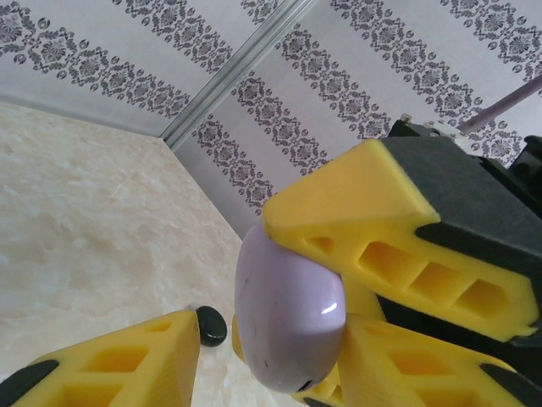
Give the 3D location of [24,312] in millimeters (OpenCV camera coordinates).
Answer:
(-186, 82, 254)

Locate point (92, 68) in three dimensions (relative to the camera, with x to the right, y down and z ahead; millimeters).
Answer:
(-261, -208, 499)

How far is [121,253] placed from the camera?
15.01 inches

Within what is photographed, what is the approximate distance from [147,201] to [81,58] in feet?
0.735

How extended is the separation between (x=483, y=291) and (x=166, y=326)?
77 mm

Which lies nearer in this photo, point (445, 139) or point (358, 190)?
point (358, 190)

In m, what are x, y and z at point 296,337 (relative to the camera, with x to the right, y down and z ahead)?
(0.007, 0.030, 0.076)

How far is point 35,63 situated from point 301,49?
1.568 feet

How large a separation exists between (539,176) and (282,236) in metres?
0.091

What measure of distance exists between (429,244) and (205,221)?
0.556 metres

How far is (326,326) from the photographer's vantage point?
0.076 m

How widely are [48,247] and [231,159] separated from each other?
1.576 ft

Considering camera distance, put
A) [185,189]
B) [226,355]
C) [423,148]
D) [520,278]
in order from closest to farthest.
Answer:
1. [520,278]
2. [423,148]
3. [226,355]
4. [185,189]

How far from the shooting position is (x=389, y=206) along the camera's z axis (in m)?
0.072

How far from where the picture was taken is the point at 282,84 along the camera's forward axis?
70.7 centimetres

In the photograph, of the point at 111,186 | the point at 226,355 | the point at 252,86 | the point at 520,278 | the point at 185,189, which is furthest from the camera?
the point at 252,86

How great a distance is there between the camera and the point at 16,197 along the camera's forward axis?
32.1cm

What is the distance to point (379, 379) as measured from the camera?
0.061 meters

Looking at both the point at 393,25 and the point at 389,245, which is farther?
the point at 393,25

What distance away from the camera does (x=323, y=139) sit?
0.688 m

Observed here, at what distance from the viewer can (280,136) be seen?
2.345 ft

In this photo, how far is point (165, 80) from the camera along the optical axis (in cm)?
63.0
